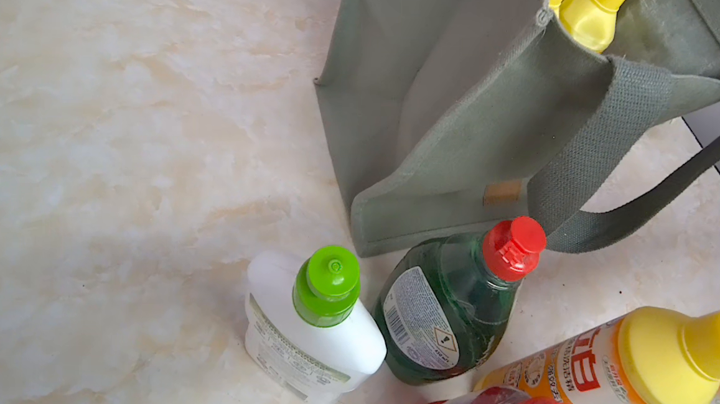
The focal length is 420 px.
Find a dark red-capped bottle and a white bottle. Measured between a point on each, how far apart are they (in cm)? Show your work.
Dark red-capped bottle: pixel (448, 294), depth ≈ 25.0 cm
White bottle: pixel (315, 343), depth ≈ 20.6 cm
Offset across the image ≈ 7.2 cm
Depth offset = 25.0 - 20.6 = 4.4 cm
Distance = √(offset across the image² + depth offset²) = √(7.2² + 4.4²) = 8.4 cm
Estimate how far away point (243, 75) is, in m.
0.454
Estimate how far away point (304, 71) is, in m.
0.486
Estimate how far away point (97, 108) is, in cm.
38.3
